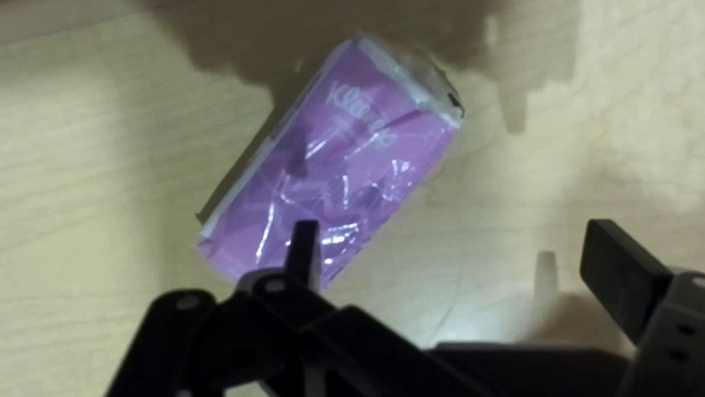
Q1. I want to know how far the purple packet at x=340, y=156 is from the camera. Report lengths in centimetres.
A1. around 19.1 centimetres

Q2. Of point x=306, y=257 and point x=530, y=38, which sits deeper in the scene?
A2. point x=530, y=38

